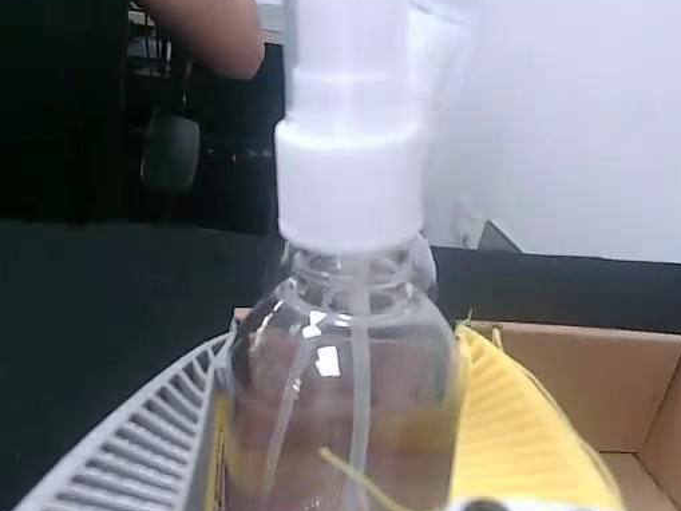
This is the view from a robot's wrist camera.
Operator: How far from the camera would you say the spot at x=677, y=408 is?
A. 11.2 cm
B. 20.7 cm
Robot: B.
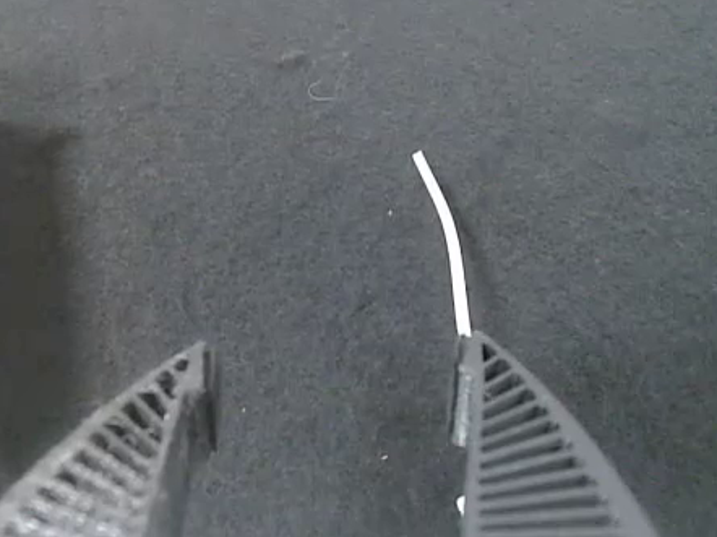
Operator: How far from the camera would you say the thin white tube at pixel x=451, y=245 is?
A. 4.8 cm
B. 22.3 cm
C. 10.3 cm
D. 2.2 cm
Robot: B.
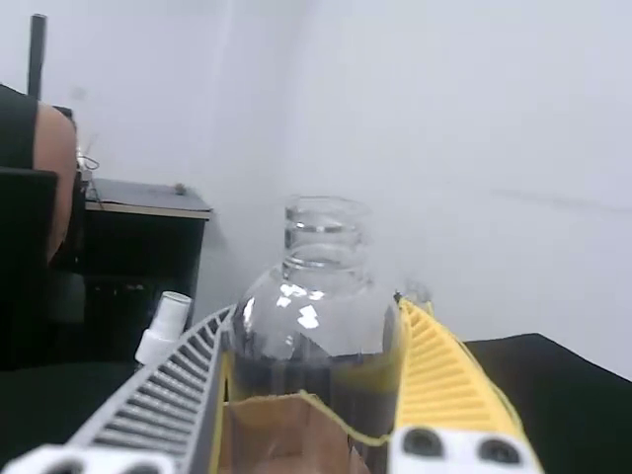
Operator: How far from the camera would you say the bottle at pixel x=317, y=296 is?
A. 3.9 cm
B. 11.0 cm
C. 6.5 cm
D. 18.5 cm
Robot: B.
